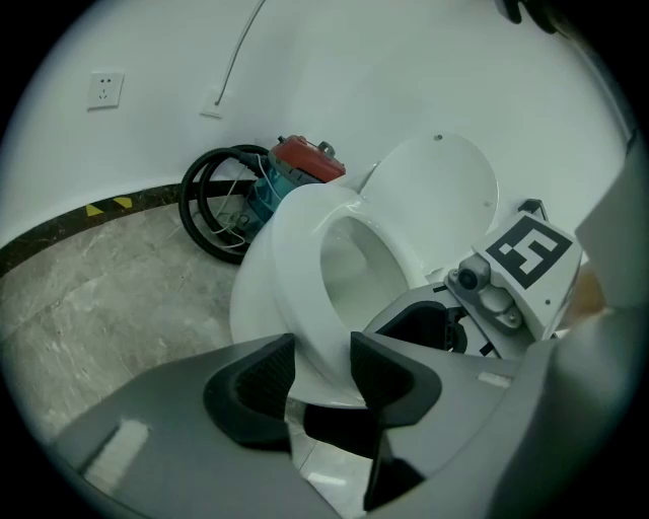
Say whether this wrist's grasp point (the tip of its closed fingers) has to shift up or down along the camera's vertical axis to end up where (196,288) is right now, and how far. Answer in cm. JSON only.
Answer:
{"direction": "down", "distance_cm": 3.4}

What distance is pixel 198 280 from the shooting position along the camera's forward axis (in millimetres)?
393

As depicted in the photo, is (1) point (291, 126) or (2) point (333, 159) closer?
(2) point (333, 159)

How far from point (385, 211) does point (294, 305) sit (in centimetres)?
38.8

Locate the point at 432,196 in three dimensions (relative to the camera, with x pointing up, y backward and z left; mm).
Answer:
(180, -363, -304)

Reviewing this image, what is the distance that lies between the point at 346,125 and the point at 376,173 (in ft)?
1.802

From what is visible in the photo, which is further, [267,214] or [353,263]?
[267,214]

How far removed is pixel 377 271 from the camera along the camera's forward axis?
40.4 cm

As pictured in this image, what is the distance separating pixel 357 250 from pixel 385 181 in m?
0.213

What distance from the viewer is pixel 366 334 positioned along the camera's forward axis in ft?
0.347

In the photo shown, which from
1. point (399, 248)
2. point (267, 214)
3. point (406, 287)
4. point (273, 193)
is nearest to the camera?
point (406, 287)

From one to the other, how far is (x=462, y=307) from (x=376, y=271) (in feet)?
1.001

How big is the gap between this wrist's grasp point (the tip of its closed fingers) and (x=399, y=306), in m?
0.073

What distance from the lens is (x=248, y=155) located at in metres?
0.467

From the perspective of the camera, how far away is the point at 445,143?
1.016ft

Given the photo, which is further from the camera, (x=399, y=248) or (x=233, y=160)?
(x=233, y=160)

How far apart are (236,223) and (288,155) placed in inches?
12.52

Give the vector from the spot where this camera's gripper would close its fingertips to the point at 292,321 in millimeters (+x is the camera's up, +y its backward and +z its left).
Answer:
(3, -7, 34)

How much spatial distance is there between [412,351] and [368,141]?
2.928 ft

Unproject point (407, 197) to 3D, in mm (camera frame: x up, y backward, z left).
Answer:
(175, -382, -230)

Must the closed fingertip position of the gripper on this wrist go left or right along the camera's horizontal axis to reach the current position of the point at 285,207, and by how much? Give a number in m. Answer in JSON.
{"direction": "left", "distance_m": 0.051}

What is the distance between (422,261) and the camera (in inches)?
15.73

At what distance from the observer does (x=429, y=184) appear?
1.174ft

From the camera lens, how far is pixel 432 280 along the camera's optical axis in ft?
1.297

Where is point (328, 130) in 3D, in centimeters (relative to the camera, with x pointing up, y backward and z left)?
(72.3, -70.5, -1.7)

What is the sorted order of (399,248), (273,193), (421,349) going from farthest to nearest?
(273,193)
(399,248)
(421,349)

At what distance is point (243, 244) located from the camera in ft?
1.752
